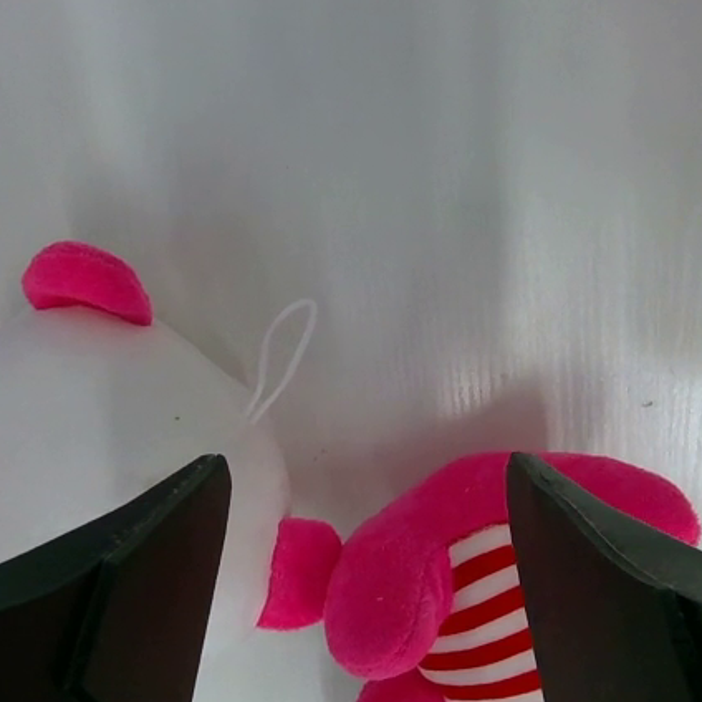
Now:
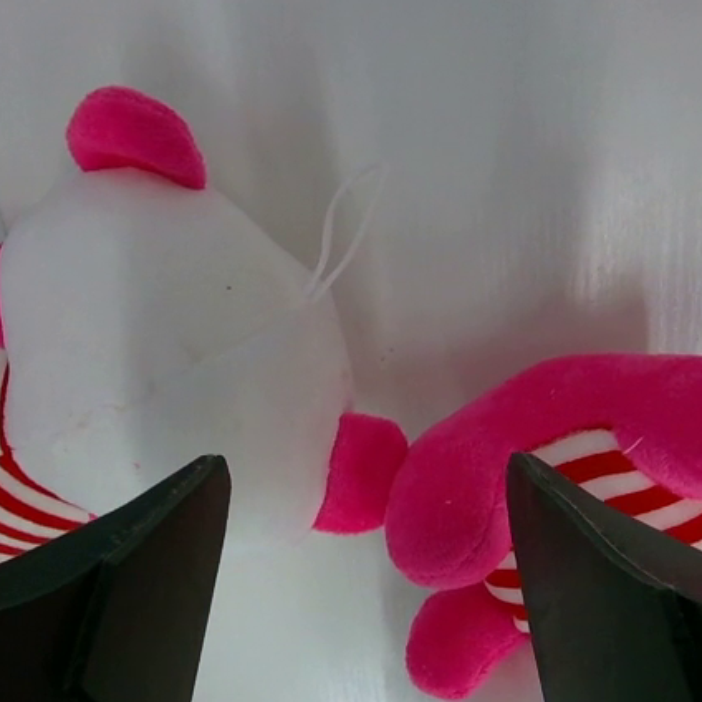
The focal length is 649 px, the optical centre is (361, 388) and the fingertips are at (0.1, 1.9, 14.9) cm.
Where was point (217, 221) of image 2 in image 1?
[163, 351]
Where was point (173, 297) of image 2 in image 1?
[126, 426]
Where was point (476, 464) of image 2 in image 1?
[403, 560]
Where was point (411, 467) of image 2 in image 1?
[345, 565]
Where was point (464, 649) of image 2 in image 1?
out of view
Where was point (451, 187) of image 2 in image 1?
[371, 313]
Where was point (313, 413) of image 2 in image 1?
[256, 520]
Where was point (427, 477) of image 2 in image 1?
[361, 574]
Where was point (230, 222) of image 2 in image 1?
[176, 352]
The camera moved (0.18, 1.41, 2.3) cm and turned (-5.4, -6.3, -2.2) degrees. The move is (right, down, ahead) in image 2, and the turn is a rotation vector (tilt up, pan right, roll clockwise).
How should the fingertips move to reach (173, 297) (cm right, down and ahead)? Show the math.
Same point in image 1: (126, 426)
Lens distortion: small
Corrected for the turn = (126, 426) rotated by (5.4, 6.3, 2.2) degrees = (204, 357)
Parallax in y = 357 - 297 = 60 px
Pixels from centre = 357 - 388 = -31 px
Depth = (focal length * move down - pixels from centre * move ahead) / parallax = (649 * 1.41 - (-31) * 2.3) / 60 = (915.09 - (-71.3)) / 60 = 986.39 / 60 = 16.4 cm
Right of the camera = (x - centre x) * depth / focal length = (173 - 361) * 16.4 / 649 = -4.8 cm
Down from the camera = (y - centre y) * depth / focal length = (297 - 388) * 16.4 / 649 = -2.3 cm
From the fingertips = (right, down, depth) - fingertips = (-4.8, -2.3, 16.4) - (0.1, 1.9, 14.9) = (-4.9, -4.2, 1.5) cm
Between the fingers? no
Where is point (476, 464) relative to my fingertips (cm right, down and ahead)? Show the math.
Same point in image 1: (403, 560)
Lens distortion: small
Corrected for the turn = (403, 560) rotated by (5.4, 6.3, 2.2) degrees = (468, 500)
Parallax in y = 500 - 464 = 36 px
Pixels from centre = 500 - 388 = 112 px
Depth = (focal length * move down - pixels from centre * move ahead) / parallax = (649 * 1.41 - 112 * 2.3) / 36 = (915.09 - 257.6) / 36 = 657.49 / 36 = 18.3 cm
Right of the camera = (x - centre x) * depth / focal length = (476 - 361) * 18.3 / 649 = 3.2 cm
Down from the camera = (y - centre y) * depth / focal length = (464 - 388) * 18.3 / 649 = 2.1 cm
From the fingertips = (right, down, depth) - fingertips = (3.2, 2.1, 18.3) - (0.1, 1.9, 14.9) = (3.1, 0.2, 3.4) cm
Between the fingers? no
